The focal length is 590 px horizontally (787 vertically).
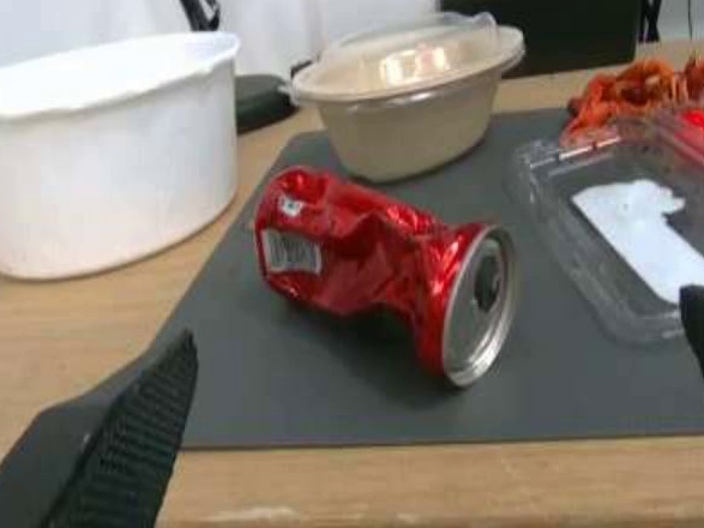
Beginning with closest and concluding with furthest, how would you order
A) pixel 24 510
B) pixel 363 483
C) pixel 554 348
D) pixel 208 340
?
1. pixel 24 510
2. pixel 363 483
3. pixel 554 348
4. pixel 208 340

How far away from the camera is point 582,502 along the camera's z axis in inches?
7.21

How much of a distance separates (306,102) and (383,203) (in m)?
0.15

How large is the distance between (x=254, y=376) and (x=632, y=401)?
16.0cm

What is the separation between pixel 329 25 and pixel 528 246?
0.50 meters

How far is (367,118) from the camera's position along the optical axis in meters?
0.41

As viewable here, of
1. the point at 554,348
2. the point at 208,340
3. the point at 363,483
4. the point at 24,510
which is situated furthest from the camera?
the point at 208,340

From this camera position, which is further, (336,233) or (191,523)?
(336,233)

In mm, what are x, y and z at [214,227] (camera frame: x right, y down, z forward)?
(-100, -20, 435)

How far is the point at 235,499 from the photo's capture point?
211 mm

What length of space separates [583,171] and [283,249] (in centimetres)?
21.9

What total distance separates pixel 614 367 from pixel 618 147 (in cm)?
21.2

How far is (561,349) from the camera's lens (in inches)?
9.79

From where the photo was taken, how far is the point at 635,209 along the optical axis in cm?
33.8

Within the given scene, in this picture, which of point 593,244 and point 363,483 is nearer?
point 363,483

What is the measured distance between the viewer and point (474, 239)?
0.735ft

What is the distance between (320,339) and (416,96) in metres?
0.16

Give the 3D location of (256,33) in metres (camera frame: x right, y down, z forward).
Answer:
(-0.129, -0.235, 0.807)

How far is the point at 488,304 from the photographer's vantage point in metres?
0.24

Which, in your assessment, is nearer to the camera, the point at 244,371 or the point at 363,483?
the point at 363,483

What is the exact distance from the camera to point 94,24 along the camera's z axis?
82.8cm

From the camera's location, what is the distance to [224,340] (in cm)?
30.1

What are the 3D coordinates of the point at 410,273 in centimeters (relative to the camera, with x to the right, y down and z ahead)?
(2.3, 0.3, 23.1)
